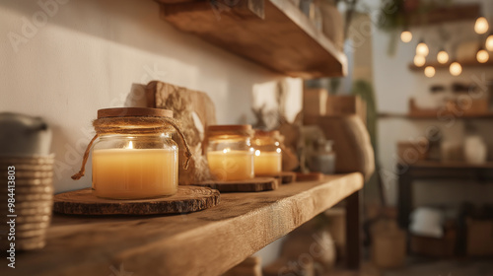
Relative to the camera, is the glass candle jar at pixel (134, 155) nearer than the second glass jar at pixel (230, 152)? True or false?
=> True.
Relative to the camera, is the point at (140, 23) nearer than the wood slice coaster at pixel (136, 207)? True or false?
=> False.
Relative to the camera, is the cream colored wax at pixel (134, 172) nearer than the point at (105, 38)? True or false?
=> True.
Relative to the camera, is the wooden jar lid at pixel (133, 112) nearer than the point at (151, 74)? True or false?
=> True.
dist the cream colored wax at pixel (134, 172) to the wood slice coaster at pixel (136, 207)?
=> About 4.7 centimeters.
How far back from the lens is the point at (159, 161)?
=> About 70.6 centimeters.
